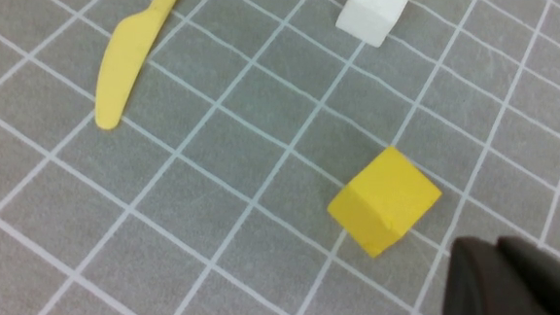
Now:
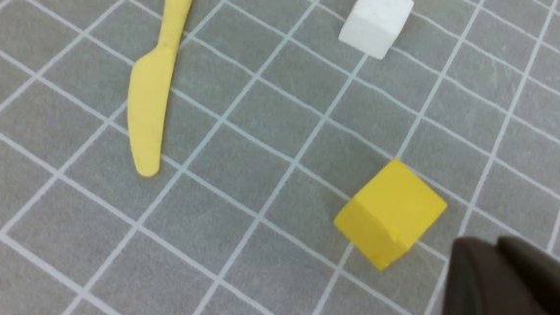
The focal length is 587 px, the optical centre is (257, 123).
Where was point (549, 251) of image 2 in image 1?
[543, 242]
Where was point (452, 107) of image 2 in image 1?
[448, 96]
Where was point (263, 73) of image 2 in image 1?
[259, 58]
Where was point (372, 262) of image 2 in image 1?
[365, 250]
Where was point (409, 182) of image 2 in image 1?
[404, 170]
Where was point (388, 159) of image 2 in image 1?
[383, 147]
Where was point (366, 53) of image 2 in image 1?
[362, 41]
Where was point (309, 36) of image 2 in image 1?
[306, 22]
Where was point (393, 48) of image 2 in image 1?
[390, 36]
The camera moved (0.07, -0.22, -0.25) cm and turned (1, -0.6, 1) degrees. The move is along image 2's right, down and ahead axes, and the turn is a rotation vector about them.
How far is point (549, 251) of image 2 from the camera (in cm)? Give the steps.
Match in image 1: (543, 242)
Lens distortion: small
Without the rotation = (543, 242) rotated by (-1, 0.6, -1) degrees = (554, 248)
Parallax in x = 554 − 549 = 5 px, too small to triangulate
Depth ≈ 32.9 cm
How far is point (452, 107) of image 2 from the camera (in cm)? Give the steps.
Match in image 1: (448, 96)
Lens distortion: small
Without the rotation = (448, 96) rotated by (-1, 0.6, -1) degrees = (454, 103)
Parallax in y = 103 − 107 = -4 px, too small to triangulate
Depth ≈ 37.0 cm
